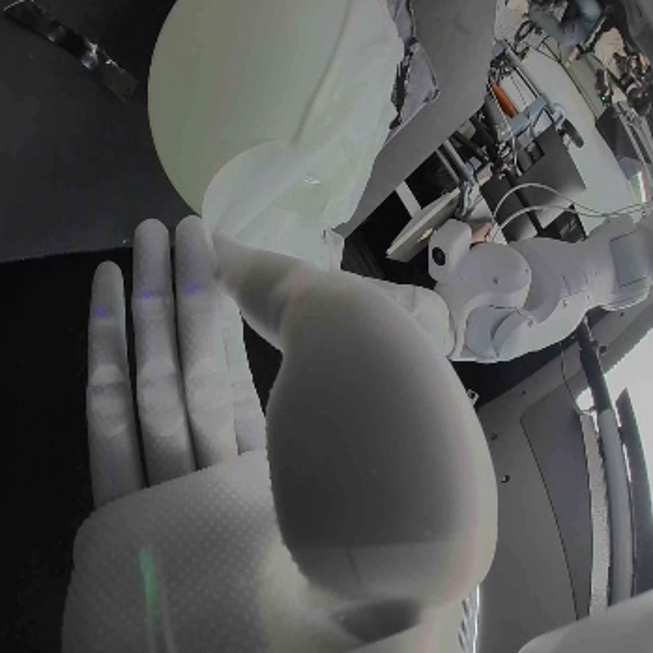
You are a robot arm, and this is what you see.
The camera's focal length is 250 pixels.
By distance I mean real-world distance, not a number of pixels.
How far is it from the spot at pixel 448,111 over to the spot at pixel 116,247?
0.659 m.

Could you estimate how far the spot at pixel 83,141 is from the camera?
0.122 m.

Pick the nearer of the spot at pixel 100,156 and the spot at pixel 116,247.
The spot at pixel 100,156.

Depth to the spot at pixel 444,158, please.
1.508 m.

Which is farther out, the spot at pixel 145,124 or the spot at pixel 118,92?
The spot at pixel 145,124.

